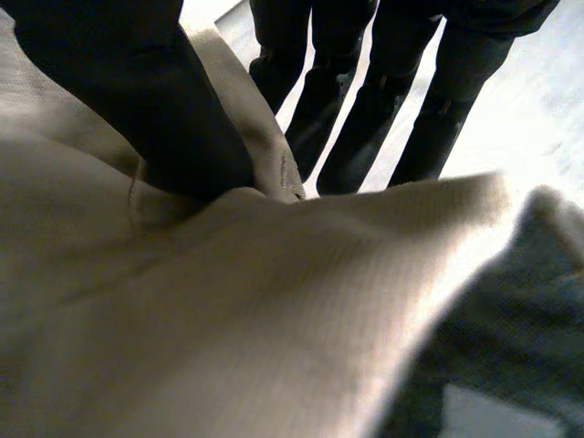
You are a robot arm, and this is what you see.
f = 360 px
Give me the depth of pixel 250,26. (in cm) About 96 cm from the camera.
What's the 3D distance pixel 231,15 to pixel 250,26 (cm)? Estimated: 6 cm.
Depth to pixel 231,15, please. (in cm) About 97 cm from the camera.
